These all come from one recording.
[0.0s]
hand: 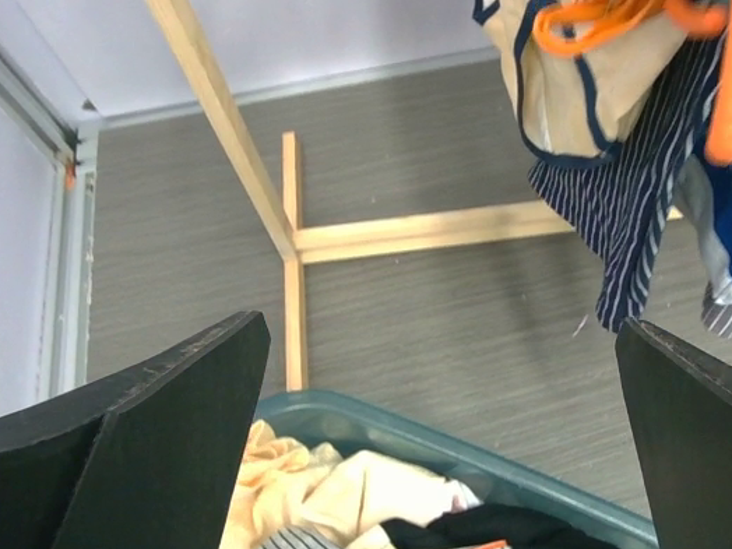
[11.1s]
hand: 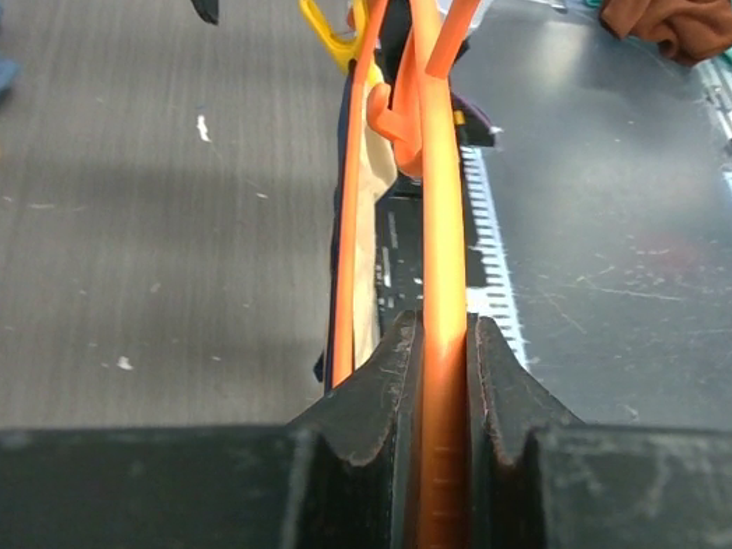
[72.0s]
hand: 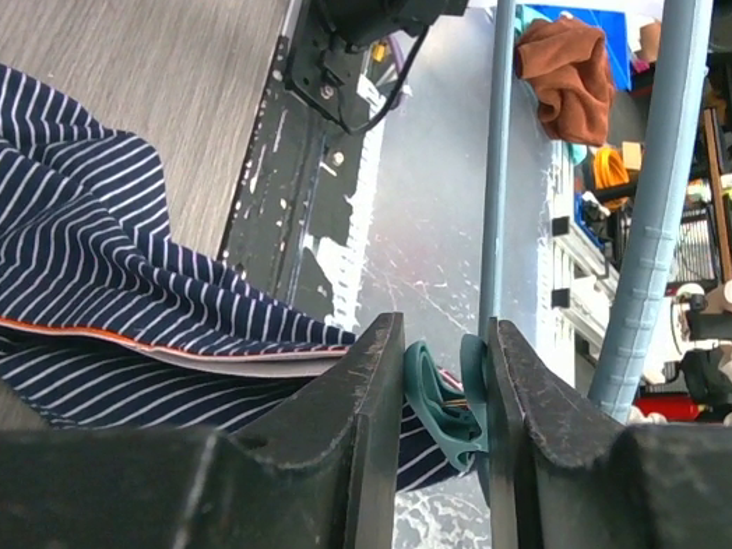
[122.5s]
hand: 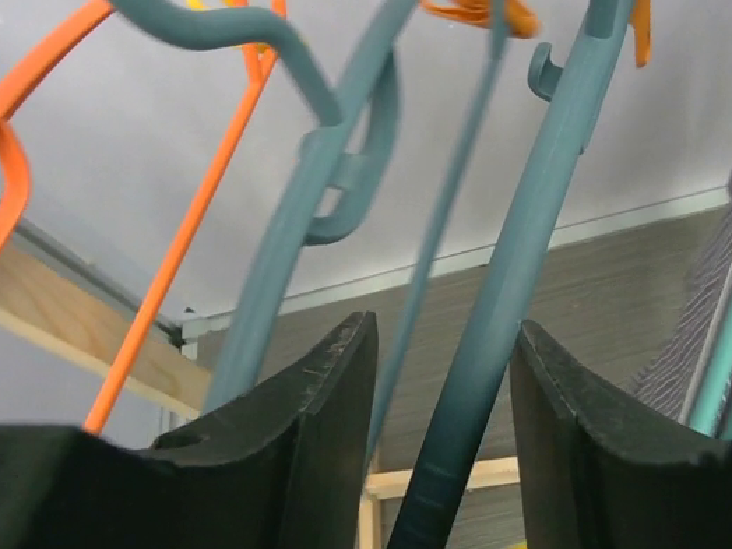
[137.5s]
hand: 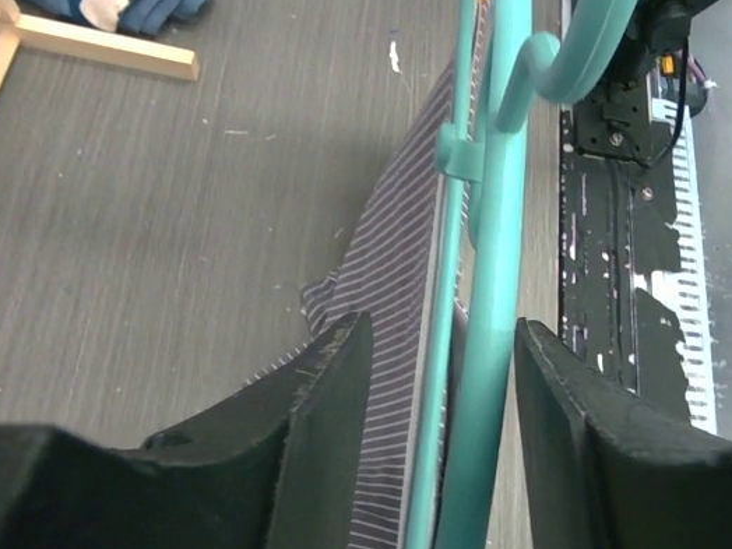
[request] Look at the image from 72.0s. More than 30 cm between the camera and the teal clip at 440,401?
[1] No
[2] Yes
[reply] 1
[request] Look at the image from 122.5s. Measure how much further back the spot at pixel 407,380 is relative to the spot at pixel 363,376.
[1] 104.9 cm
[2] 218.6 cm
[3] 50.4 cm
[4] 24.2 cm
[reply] 3
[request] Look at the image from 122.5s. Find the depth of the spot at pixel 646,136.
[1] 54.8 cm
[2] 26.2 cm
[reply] 1
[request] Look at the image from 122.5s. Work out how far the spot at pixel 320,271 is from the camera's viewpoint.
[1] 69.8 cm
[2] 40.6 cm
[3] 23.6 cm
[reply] 1
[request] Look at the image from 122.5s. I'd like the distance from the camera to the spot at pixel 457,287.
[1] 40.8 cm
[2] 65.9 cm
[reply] 2
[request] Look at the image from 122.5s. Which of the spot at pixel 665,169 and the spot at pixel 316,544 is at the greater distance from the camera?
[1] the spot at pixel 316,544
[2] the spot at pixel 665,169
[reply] 2
